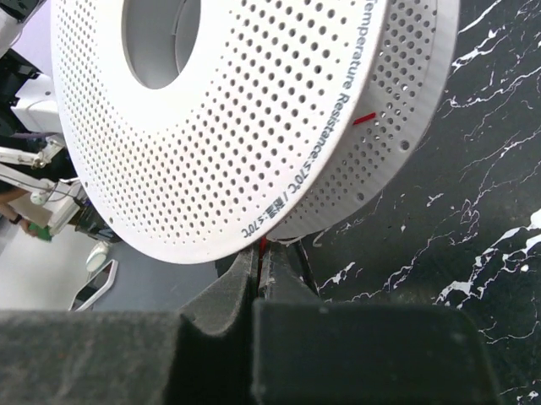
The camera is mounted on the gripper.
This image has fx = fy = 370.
How far back from the lens is the surface at (9, 239), in centimeters? Leave out the unit. 217.5
Straight-line distance, the surface at (169, 282) to the surface at (171, 160), in centimeters? Leave out the unit. 46.6
From this vantage point, how far off is the surface at (399, 40), in centimeters? Leave out the unit. 13.2
What's the distance to the surface at (171, 160) from the camera position, in centimeters? Leave out the unit. 14.9
Find the real distance, not the image one, between the surface at (325, 267) and the surface at (477, 177). Report lengths in centimeters. Leave out the unit. 15.2
